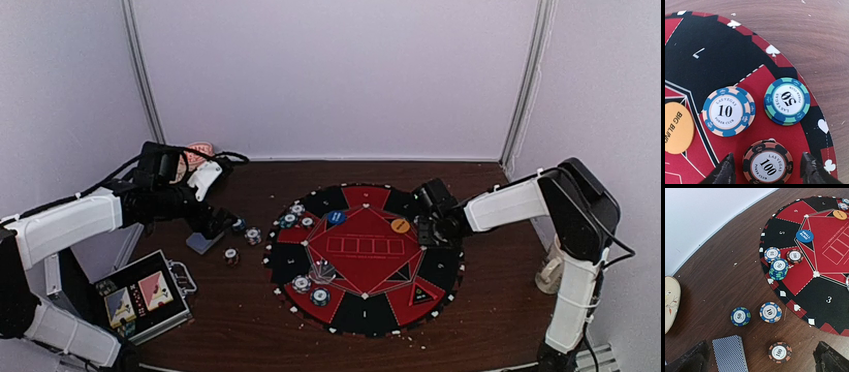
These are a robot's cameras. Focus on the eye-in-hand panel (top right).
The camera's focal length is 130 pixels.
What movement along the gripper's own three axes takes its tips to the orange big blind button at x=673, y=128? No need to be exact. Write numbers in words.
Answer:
Left by nine centimetres, up by two centimetres, forward by one centimetre.
